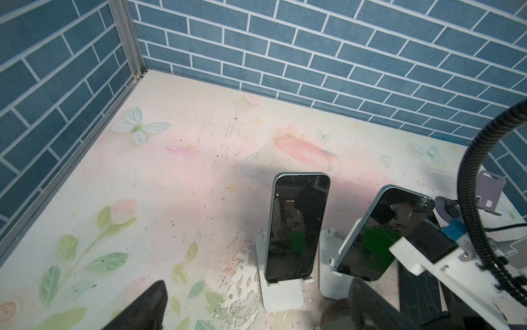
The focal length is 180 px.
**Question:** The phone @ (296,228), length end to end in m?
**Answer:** 0.145 m, roughly.

